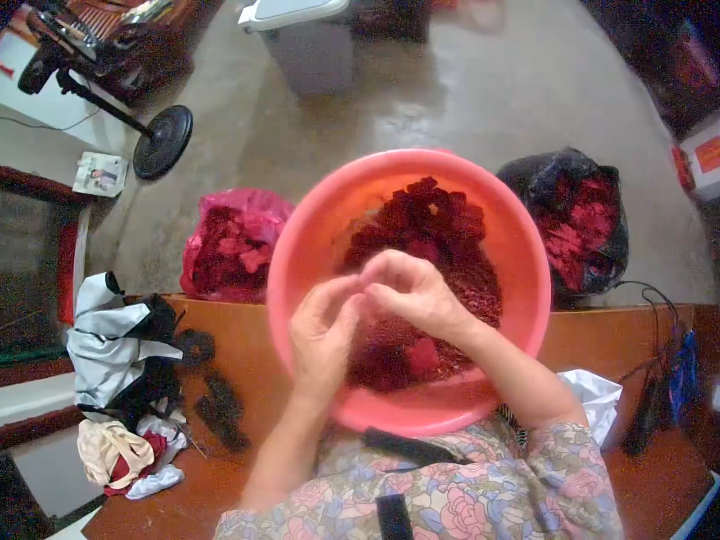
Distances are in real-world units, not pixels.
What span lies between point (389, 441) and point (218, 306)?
491mm

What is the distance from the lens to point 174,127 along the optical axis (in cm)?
91.0

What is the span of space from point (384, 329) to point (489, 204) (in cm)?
23.4

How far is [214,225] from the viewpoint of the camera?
624mm

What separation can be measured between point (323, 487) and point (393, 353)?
8.45 inches

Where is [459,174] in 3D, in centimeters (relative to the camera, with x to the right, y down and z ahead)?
(13.0, -12.5, 33.0)

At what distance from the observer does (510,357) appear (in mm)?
248

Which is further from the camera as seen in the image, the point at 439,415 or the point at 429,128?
the point at 429,128

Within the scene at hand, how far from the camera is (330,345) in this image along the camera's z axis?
0.829 feet

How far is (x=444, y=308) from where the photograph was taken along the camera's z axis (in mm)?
260

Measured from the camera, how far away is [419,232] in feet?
1.301

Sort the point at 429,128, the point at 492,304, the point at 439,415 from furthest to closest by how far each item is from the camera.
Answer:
the point at 429,128 → the point at 492,304 → the point at 439,415

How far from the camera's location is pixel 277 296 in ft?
0.992

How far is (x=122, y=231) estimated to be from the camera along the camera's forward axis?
959 mm

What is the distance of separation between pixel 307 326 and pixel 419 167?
0.760ft

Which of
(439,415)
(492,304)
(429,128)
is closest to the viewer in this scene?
(439,415)

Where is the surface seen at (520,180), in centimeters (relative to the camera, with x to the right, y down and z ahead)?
(46.1, -25.6, 66.6)

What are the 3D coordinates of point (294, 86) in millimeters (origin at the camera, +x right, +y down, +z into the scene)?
(-242, -711, 878)

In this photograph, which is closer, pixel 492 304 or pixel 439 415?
pixel 439 415

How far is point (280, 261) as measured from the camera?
303 millimetres

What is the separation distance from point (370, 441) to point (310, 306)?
18.1cm

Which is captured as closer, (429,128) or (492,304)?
(492,304)

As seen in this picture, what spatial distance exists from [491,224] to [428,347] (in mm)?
202
